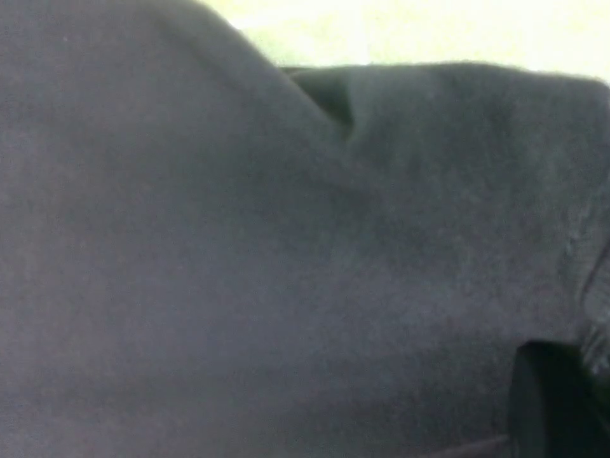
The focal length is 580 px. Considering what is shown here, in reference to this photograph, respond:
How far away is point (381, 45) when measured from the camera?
16.0cm

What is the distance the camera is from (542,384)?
0.295 feet

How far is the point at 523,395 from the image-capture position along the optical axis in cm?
9.1

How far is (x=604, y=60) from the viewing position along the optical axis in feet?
0.51

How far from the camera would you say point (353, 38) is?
0.16 m

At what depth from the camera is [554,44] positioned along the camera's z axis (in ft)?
0.51

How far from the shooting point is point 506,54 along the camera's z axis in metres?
0.16
